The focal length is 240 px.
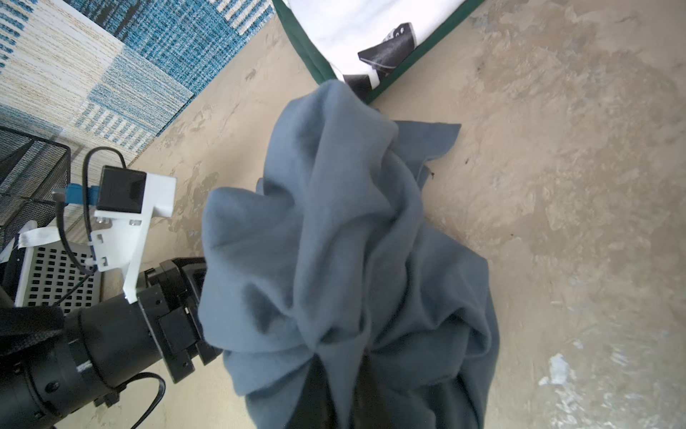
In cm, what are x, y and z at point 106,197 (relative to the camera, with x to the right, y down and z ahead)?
(-16.8, -1.0, 17.3)

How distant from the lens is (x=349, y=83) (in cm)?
22.6

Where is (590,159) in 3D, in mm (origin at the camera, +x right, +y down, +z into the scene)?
(169, -33, 162)

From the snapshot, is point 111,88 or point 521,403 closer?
point 521,403

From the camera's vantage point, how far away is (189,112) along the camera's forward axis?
441 millimetres

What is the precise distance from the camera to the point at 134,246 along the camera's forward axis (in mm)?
184

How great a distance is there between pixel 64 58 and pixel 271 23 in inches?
12.61

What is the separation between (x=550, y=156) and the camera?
173mm

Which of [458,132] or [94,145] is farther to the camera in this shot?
[94,145]

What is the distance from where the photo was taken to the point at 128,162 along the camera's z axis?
541 millimetres

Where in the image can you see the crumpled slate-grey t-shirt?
[334,241]

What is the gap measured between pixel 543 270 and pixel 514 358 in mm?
58

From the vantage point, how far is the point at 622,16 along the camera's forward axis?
171 millimetres

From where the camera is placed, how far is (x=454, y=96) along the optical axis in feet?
0.705

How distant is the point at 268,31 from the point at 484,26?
1.014ft

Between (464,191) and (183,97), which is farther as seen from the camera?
(183,97)

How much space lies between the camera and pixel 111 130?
476mm

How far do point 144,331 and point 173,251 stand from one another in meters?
0.224
